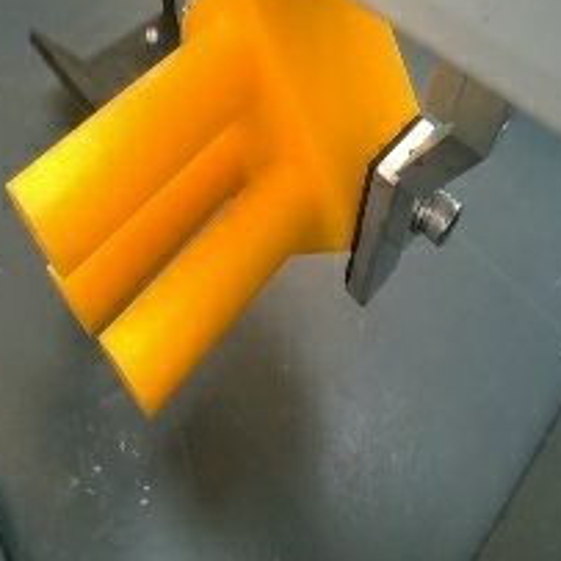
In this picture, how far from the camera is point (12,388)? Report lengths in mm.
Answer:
204 millimetres
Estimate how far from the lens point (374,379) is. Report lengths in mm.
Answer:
217 millimetres
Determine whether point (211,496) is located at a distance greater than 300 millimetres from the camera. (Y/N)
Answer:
N
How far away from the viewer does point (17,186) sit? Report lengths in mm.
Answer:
88 millimetres
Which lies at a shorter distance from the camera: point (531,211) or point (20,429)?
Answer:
Point (20,429)
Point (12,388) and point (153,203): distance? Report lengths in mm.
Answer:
143 millimetres
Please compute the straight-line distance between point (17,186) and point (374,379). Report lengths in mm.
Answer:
172 millimetres
